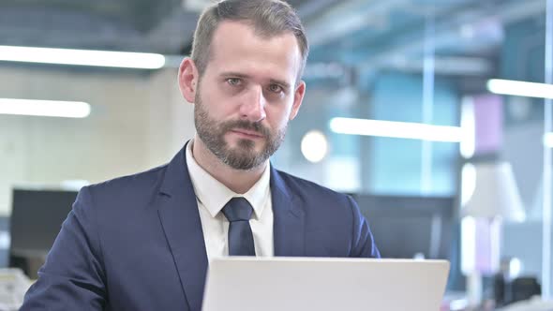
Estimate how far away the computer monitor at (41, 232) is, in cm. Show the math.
Edge pixels: (33, 188), (33, 279)
Actual span ≈ 36.8 cm
Span in the image = 279 - 188 = 91 px
Focal length ≈ 820 px
Depth = focal length * actual span / span in the image = 820 * 36.8 / 91 = 331.6 cm
